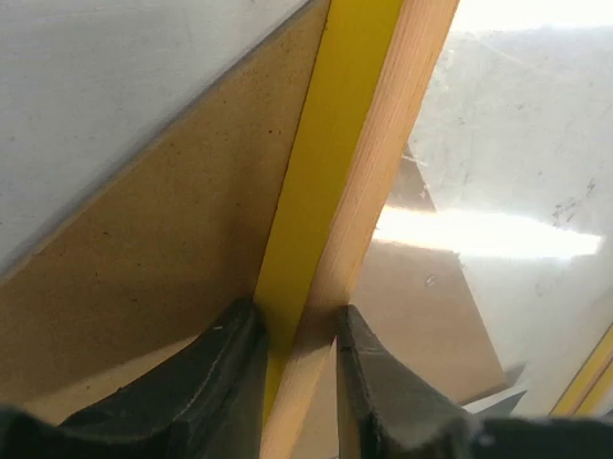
Guess how far point (591,182) is from the lens. 23.8 centimetres
Is point (301,368) more distant from the camera than 30 centimetres? (yes/no) no
Tell which is farther away: point (396,106) or point (187,342). point (187,342)
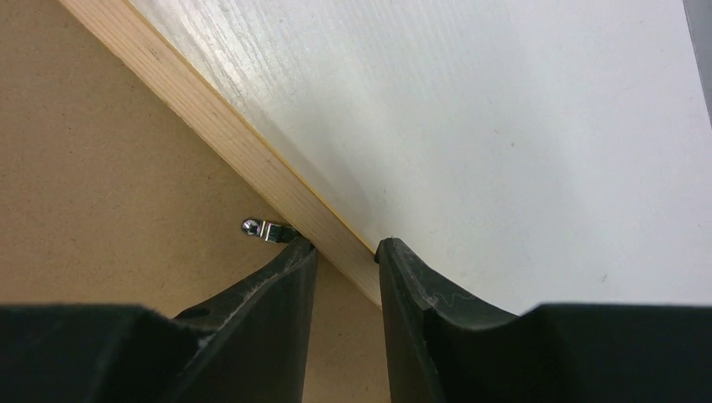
Guess how far point (539,218) is from the lens. 18.1 centimetres
Is point (673,81) more distant from the camera than 10 centimetres? (yes/no) yes
Tell which is farther away: point (504,62) or point (686,177). point (686,177)
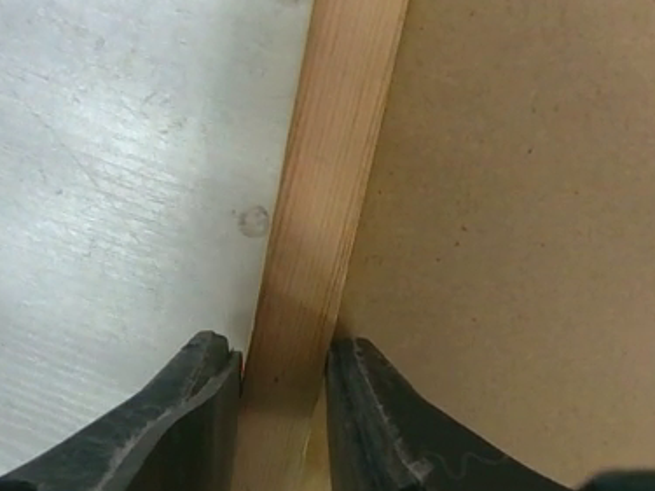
Guess how far point (482,318) is from the lens. 15.0 centimetres
Is point (245,282) more distant from the camera than 7.3 centimetres? (yes/no) yes
Tell which is farther away: point (516,69) or point (479,418). point (479,418)
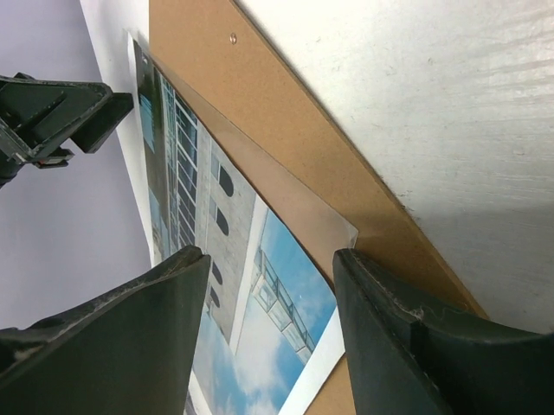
Guess how far point (338,309) is from the lens. 14.9 centimetres
Is point (128,258) more distant from the camera than 100 centimetres? (yes/no) no
Tell which is farther away: point (287,271) or point (226,285). point (226,285)
